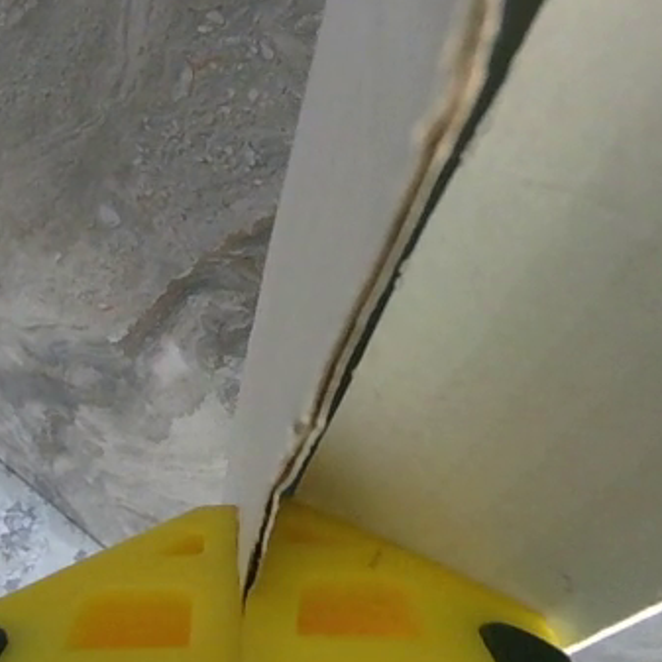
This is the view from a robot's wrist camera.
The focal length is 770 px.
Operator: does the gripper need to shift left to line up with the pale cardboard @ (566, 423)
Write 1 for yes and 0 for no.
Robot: 0
